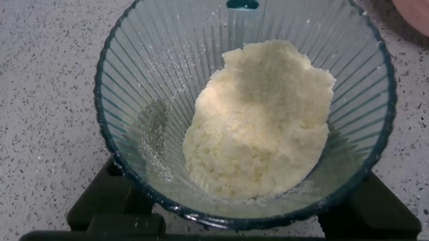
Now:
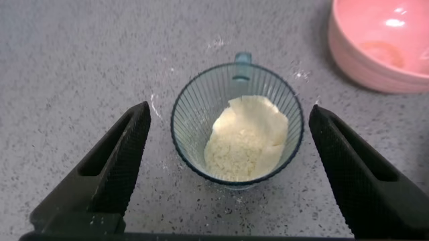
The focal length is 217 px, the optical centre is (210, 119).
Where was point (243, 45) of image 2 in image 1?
out of view
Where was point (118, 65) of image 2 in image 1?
[87, 20]
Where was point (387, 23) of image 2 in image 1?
out of view
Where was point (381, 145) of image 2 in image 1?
out of view
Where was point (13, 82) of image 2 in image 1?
out of view
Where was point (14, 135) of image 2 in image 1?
out of view
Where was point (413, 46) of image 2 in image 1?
out of view
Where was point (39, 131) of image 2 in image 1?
out of view
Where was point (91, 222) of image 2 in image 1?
on the gripper
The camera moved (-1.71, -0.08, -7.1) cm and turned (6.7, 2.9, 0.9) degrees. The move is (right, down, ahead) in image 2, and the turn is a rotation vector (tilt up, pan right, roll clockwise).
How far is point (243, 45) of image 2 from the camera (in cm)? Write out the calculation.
Same point in image 1: out of view, so can't triangulate
Estimated depth ≈ 29.9 cm
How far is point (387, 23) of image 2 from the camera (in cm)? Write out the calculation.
Same point in image 1: out of view, so can't triangulate
Estimated depth ≈ 25.1 cm
